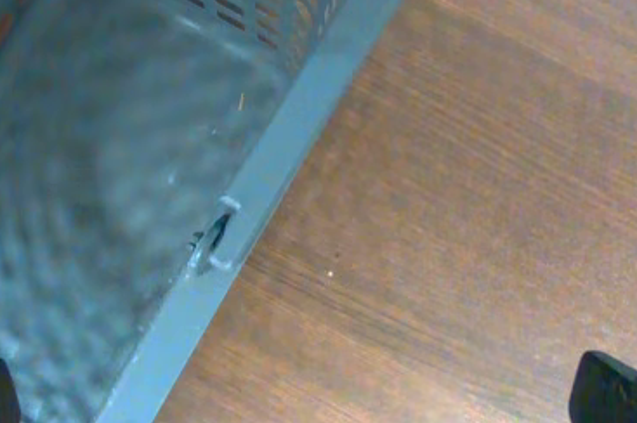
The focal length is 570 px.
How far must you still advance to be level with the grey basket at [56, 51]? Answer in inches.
Roughly 15.1 in ahead of the tips.
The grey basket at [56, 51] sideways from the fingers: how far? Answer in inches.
It comes to 7.7 in left.
